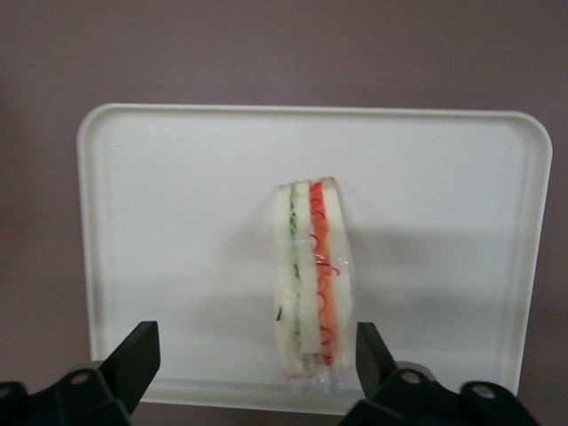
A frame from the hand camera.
real distance the sandwich at column 313, row 283 to the tray at column 123, row 223:
18 centimeters
the sandwich at column 313, row 283 camera distance:
22 centimeters
lens-to-spot at column 324, row 157 distance:
28 centimeters
lens-to-spot at column 35, row 347 distance:
33 centimeters
measured distance the spot at column 289, row 87 to the spot at column 324, row 157:
6 centimeters
